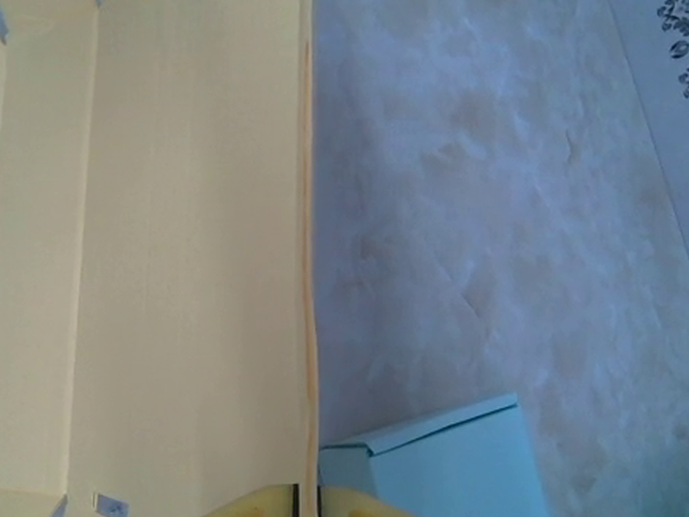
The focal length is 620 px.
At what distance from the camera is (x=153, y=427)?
0.14 m

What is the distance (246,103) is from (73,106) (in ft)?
0.31

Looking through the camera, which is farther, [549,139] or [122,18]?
[549,139]

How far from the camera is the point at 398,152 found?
1.272ft

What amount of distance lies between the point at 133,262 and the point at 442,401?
0.24m

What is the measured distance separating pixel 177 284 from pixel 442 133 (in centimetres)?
30.8

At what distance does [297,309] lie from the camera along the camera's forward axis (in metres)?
0.10

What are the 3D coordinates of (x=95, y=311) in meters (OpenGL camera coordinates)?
(-0.068, -0.014, -0.165)

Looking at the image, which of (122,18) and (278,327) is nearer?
(278,327)

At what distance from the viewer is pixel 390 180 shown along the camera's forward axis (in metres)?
0.38

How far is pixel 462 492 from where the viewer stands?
29.5cm

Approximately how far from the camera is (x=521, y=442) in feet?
1.06

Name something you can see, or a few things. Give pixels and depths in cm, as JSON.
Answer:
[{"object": "box", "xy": [119, 219], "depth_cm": 16.1}, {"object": "pale blue flat carton", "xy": [448, 473], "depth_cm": 29.4}]

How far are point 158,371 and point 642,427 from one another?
409mm

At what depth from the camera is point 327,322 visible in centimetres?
32.9

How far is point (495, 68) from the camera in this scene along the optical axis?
1.507 feet

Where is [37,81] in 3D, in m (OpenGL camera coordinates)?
(-0.100, 0.057, -0.197)
